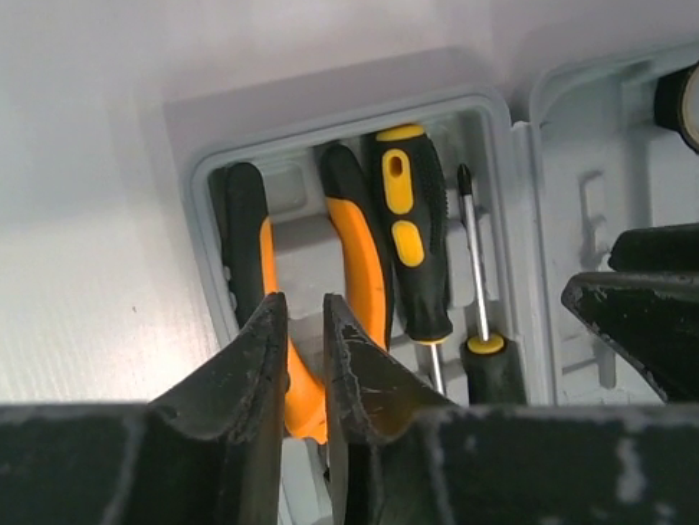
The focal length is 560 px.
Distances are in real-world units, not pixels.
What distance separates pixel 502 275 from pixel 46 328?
17.6 centimetres

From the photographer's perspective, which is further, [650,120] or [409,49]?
[650,120]

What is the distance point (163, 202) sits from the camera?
0.20 m

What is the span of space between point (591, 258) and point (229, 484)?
0.746 feet

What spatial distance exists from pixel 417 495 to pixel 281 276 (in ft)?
0.54

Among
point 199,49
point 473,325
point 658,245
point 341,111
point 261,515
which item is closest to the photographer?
point 261,515

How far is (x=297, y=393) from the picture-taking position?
0.21m

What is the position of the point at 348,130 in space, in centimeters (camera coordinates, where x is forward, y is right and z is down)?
(19.4, 0.0, -4.6)

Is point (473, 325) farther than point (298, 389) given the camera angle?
Yes

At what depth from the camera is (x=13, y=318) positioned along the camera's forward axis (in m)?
0.20

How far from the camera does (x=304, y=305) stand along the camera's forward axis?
0.21m

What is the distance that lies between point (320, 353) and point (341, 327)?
0.10 metres

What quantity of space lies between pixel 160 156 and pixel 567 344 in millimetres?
190

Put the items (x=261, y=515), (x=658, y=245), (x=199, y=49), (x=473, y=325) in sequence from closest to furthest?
(x=261, y=515) → (x=658, y=245) → (x=199, y=49) → (x=473, y=325)

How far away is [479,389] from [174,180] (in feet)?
0.48

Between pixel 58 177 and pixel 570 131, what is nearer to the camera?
pixel 58 177

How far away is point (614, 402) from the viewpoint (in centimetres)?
27.8

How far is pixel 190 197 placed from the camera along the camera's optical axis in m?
0.18

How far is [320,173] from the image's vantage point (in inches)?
7.97

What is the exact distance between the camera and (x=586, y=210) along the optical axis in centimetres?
23.9

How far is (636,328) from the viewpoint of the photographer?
15.3 centimetres

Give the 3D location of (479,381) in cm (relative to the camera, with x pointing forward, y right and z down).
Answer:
(23.4, 5.3, 4.8)

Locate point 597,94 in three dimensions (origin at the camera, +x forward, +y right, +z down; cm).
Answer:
(22.7, 9.9, -6.8)
